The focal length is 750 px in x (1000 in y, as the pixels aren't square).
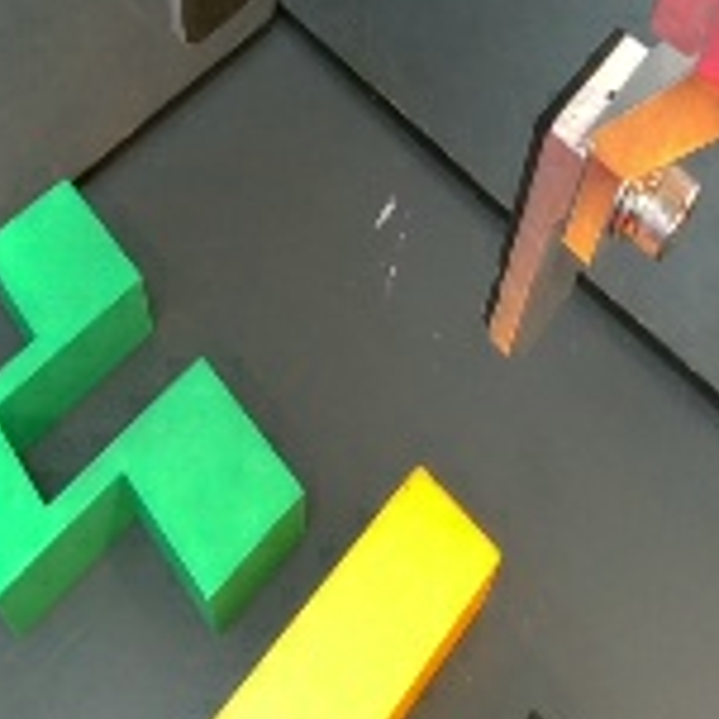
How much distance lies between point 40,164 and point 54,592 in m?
0.161

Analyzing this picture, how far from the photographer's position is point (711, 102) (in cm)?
9.7

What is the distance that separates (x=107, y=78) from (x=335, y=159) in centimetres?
12.1

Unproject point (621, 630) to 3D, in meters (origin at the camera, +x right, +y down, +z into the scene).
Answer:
(0.097, 0.076, 0.291)

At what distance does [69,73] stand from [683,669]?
0.330 metres

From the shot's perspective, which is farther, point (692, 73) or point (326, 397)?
point (326, 397)

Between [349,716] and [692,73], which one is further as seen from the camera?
[349,716]

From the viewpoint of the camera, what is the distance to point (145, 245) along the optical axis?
353mm

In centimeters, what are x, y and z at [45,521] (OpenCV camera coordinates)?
(-11.2, 4.3, 26.2)

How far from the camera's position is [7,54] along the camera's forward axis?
1.087ft

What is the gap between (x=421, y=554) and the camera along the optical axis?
10.21 inches

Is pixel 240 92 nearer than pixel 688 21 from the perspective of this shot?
No

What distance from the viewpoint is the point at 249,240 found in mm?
359

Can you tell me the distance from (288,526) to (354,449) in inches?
1.86

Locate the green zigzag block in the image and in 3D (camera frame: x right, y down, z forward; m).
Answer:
(211, 483), at (-0.054, 0.034, 0.272)

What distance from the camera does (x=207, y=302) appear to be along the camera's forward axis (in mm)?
342

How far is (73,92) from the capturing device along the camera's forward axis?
35.6cm

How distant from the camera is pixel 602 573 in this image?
0.301 m
